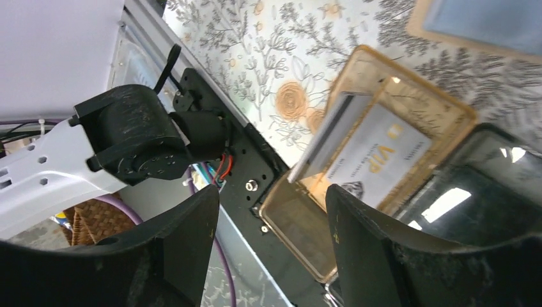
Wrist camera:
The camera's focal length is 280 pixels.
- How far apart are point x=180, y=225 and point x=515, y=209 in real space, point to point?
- My estimate is 21.6 centimetres.
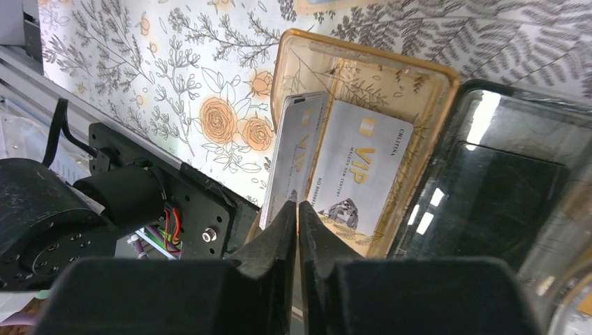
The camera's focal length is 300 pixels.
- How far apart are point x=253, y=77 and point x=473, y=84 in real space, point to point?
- My estimate is 14.7 centimetres.
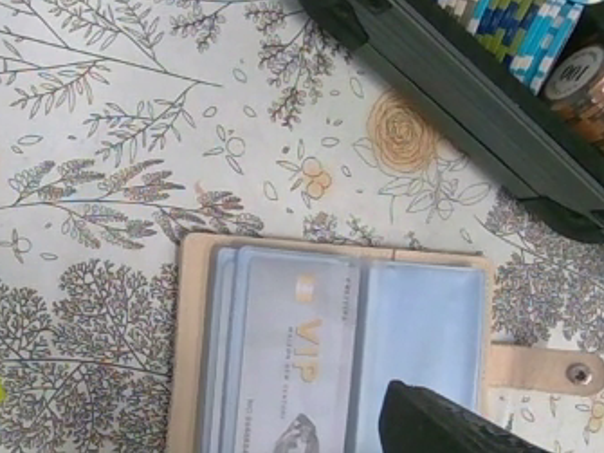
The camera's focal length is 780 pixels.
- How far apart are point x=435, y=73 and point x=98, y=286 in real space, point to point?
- My estimate is 15.9 centimetres.
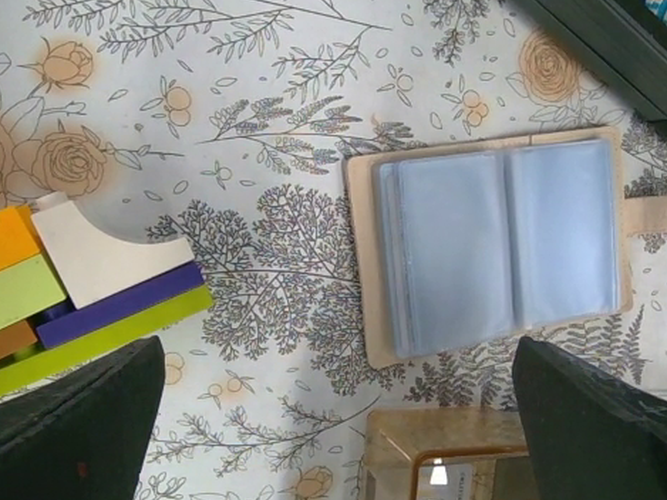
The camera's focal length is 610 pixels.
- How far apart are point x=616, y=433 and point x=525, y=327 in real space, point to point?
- My estimate is 23.4 centimetres.
